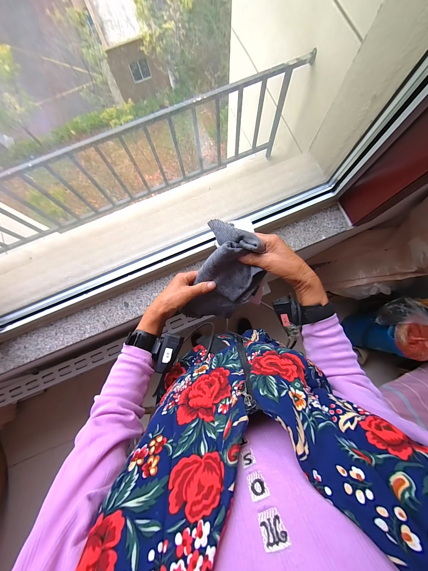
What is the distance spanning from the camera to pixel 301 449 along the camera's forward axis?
16.7cm

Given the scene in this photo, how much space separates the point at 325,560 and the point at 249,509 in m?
0.049

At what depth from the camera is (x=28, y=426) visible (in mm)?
1303

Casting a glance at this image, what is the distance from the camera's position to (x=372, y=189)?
634 millimetres

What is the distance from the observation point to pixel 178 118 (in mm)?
1090

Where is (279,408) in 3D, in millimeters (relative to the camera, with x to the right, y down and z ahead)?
(54, 102, 185)

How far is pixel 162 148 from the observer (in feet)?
3.956

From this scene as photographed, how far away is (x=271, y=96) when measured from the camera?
1.165m

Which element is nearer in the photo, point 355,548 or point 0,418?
point 355,548

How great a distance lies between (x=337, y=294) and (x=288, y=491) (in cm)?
112.8

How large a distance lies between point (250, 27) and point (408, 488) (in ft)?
7.011

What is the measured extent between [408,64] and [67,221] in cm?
165.7

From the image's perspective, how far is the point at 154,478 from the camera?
0.603 ft

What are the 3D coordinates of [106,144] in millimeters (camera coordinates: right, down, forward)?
(-537, -699, 1110)

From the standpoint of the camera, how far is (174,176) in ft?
4.704

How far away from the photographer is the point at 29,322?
684mm

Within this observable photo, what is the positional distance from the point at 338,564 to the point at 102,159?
4.771ft

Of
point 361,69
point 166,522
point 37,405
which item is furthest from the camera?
point 37,405

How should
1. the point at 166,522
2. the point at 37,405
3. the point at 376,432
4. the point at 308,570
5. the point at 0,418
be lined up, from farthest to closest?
the point at 37,405, the point at 0,418, the point at 376,432, the point at 166,522, the point at 308,570

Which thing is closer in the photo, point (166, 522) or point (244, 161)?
point (166, 522)

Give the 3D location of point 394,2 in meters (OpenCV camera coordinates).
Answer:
(0.327, -0.512, 0.403)

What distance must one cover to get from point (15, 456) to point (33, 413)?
228 millimetres

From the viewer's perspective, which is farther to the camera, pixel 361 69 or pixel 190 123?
pixel 190 123
